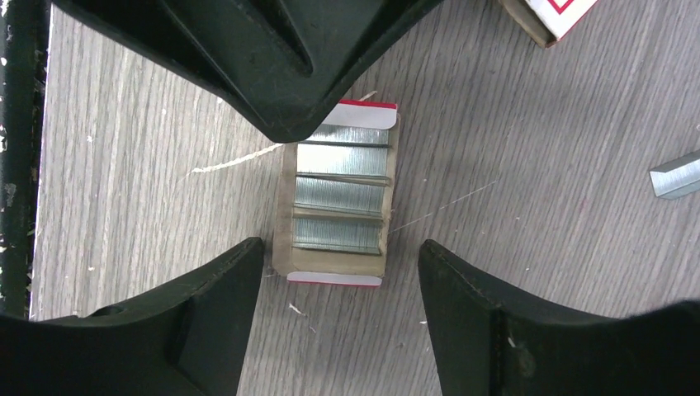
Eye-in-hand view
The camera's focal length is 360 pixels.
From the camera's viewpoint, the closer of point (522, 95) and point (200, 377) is point (200, 377).
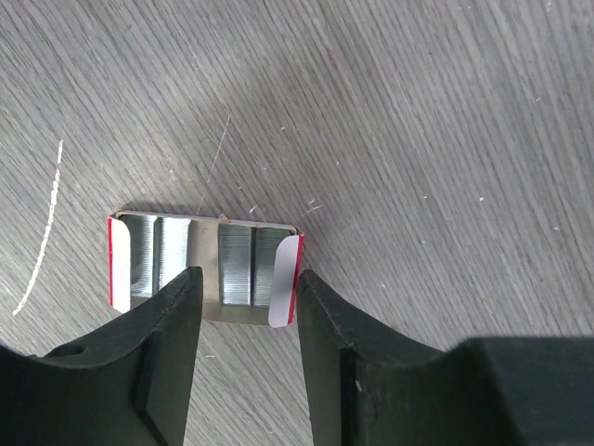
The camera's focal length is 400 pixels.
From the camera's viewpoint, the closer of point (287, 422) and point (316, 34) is point (316, 34).
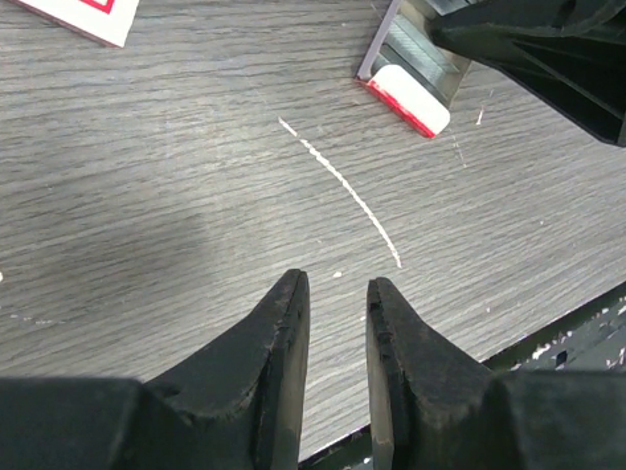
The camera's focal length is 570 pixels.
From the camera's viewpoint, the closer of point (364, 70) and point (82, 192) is point (82, 192).
